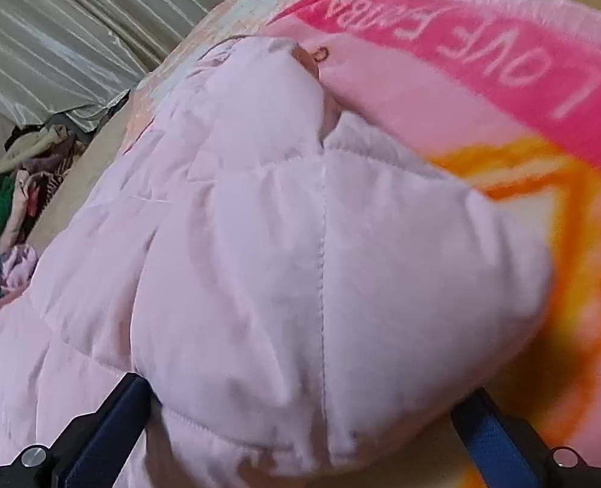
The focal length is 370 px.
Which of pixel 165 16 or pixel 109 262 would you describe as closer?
pixel 109 262

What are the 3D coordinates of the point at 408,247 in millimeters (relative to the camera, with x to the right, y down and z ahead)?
(23, 1, 77)

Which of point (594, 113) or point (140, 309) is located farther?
point (594, 113)

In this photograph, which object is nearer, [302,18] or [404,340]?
[404,340]

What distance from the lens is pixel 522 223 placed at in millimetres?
133

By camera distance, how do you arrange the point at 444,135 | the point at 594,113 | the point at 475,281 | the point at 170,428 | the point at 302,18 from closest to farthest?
the point at 475,281
the point at 170,428
the point at 594,113
the point at 444,135
the point at 302,18

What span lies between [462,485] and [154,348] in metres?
0.112

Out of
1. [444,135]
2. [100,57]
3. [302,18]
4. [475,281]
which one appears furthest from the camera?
[100,57]

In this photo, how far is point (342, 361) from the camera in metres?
0.076

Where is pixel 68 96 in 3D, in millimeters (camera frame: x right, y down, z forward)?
(-1647, -1097, 2114)

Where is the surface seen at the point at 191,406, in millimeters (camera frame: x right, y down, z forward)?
(-29, 42, 87)

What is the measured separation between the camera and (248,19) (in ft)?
2.286

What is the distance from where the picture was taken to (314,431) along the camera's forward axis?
0.254ft

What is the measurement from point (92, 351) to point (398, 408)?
0.108 m

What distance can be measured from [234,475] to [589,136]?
0.195m

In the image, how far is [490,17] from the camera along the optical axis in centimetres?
20.9

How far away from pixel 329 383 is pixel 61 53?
2.816 m

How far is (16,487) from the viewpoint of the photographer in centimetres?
4.7

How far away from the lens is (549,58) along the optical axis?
0.162 meters

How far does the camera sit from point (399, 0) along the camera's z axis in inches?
11.75

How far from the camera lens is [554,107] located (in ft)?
0.481

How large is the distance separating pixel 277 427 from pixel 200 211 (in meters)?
0.065

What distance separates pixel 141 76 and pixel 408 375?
2649mm
